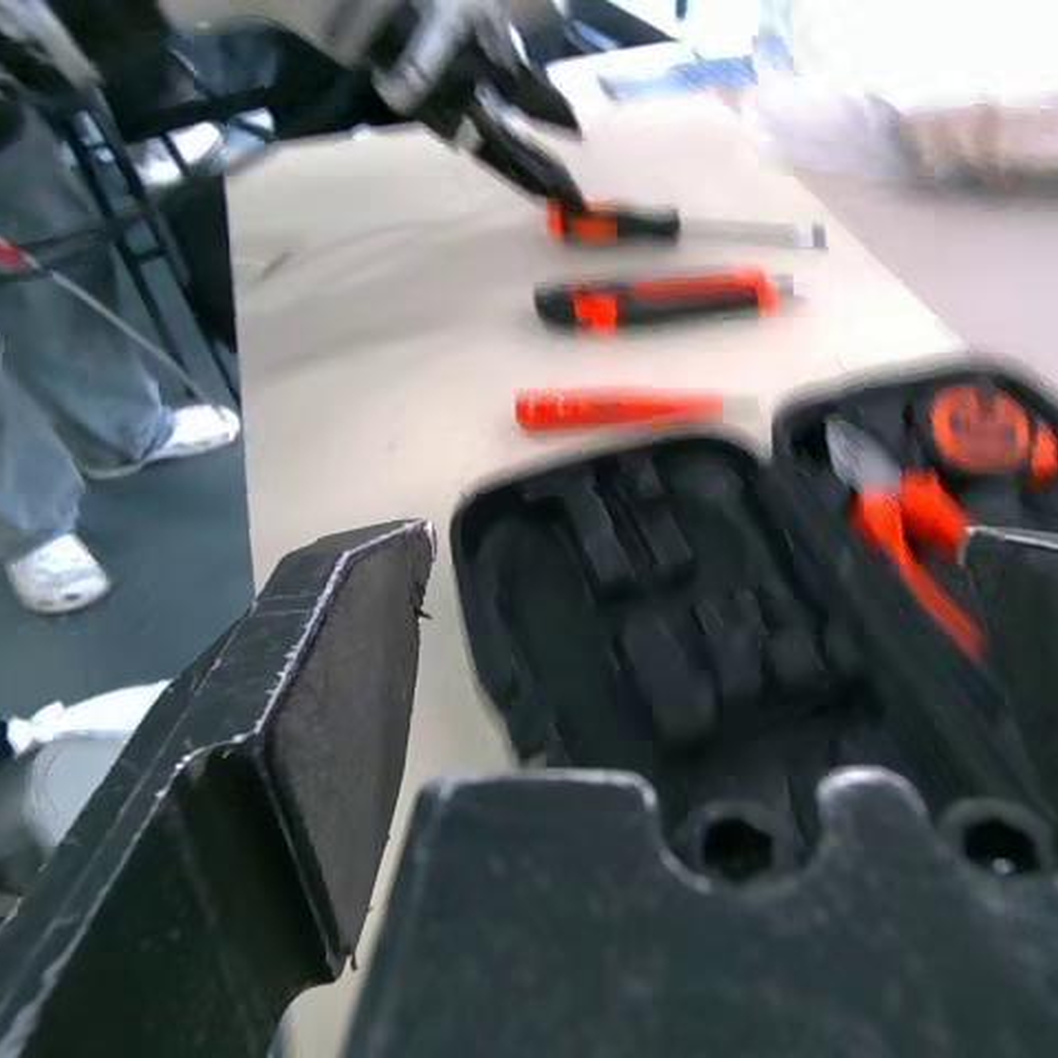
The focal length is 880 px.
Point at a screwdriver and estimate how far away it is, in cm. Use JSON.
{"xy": [605, 221], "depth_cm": 54.6}
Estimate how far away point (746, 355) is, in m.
0.480
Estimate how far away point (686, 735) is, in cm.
30.4
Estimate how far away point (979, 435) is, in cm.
39.2
